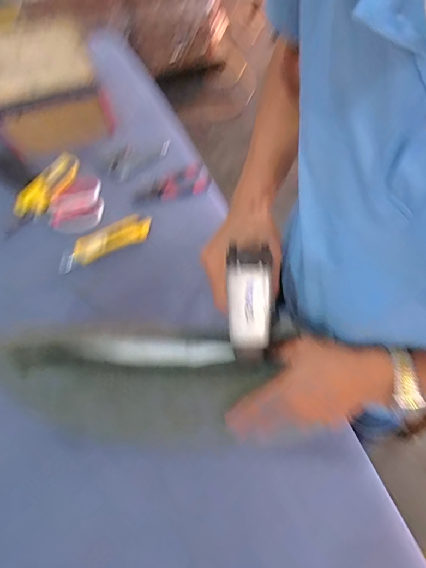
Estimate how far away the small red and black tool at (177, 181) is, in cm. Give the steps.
Edges: (134, 198), (210, 176)
Real span across the line of sight ≈ 16.3 cm
Span in the image = sqrt((210 - 134)^2 + (198 - 176)^2) = 79 px
Focal length ≈ 350 px
Distance = focal length * real span / span in the image = 350 * 16.3 / 79 = 72.2 cm
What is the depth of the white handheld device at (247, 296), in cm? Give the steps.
Edges: (248, 247), (253, 361)
Real span across the line of sight ≈ 11.0 cm
Span in the image = sqrt((253 - 248)^2 + (361 - 247)^2) = 114 px
Distance = focal length * real span / span in the image = 350 * 11.0 / 114 = 33.8 cm
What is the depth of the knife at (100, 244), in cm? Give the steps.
Edges: (61, 260), (152, 222)
Real span across the line of sight ≈ 18.1 cm
Span in the image = sqrt((152 - 61)^2 + (260 - 222)^2) = 99 px
Distance = focal length * real span / span in the image = 350 * 18.1 / 99 = 64.0 cm
